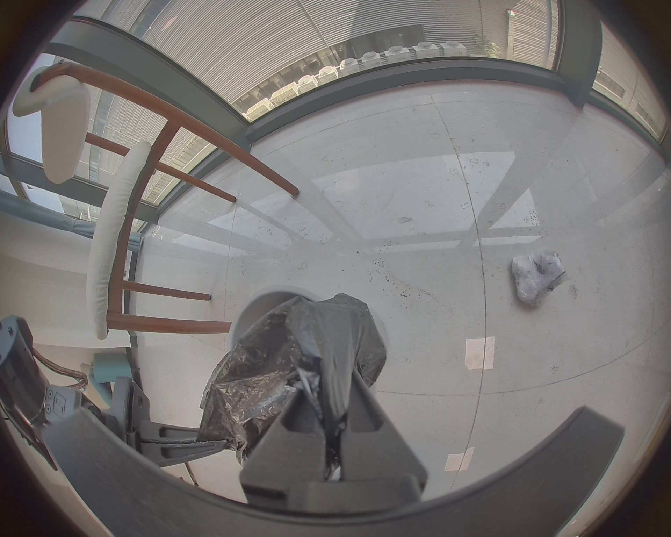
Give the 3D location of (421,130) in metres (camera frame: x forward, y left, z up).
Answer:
(0.415, -0.252, 0.406)

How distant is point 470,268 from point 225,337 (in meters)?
0.782

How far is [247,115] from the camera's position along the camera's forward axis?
0.637 meters

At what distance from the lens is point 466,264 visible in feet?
1.097

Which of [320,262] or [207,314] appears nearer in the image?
[320,262]

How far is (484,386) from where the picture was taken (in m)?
0.269

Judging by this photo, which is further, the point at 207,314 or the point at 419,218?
the point at 207,314

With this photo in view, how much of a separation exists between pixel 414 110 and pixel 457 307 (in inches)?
23.47

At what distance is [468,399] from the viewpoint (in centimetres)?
27.7

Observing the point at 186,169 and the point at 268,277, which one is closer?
the point at 268,277

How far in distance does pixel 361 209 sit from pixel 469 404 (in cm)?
53.0

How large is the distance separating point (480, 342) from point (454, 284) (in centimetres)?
13.6

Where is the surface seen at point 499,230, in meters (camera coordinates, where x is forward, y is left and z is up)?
(0.310, -0.365, 0.087)

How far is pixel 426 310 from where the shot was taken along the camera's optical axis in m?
0.355

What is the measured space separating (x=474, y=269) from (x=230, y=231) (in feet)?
2.617

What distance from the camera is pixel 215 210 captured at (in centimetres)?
74.0

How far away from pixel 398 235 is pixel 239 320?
36.4cm

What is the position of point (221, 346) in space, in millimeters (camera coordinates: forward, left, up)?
(577, 428, -290)

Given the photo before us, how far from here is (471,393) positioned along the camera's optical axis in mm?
278

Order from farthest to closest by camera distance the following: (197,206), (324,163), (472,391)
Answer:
(197,206), (324,163), (472,391)

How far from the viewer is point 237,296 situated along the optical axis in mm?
577

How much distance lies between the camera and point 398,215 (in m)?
0.410

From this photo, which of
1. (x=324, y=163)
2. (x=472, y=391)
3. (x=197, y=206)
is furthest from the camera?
(x=197, y=206)
